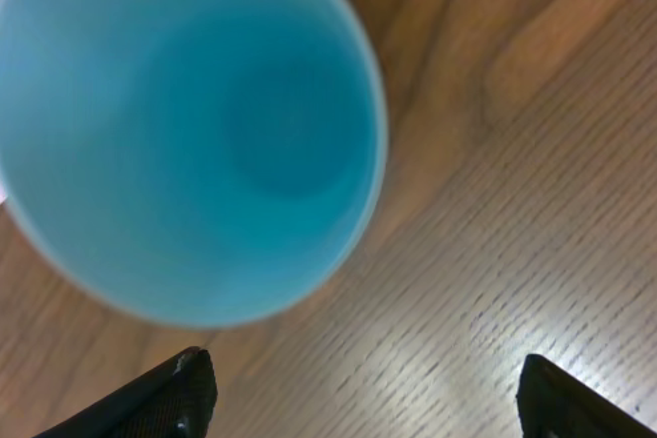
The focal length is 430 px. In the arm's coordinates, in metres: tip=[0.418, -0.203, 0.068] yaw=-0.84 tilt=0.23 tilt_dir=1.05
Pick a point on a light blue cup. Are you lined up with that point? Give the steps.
Light blue cup: at (218, 143)
Going straight down, the gripper lands at: (375, 277)
Error right in the picture ≈ -0.057 m
Error up in the picture ≈ 0.051 m
Picture right, in the arm's axes = (cos(yaw), sin(yaw)) = (cos(-0.84), sin(-0.84)) = (0.667, -0.745)
Picture up, in the arm's axes = (-sin(yaw), cos(yaw)) = (0.745, 0.667)
Move = error right × picture right + error up × picture up = -0.057 × (0.667, -0.745) + 0.051 × (0.745, 0.667) = (0.000, 0.076) m
Target = tip + move = (0.418, -0.203) + (0.000, 0.076) = (0.418, -0.127) m
Distance to move = √(0.000² + 0.076²) = 0.076 m
Lined up (within 0.02 m)? 0.076 ≥ 0.02, so no
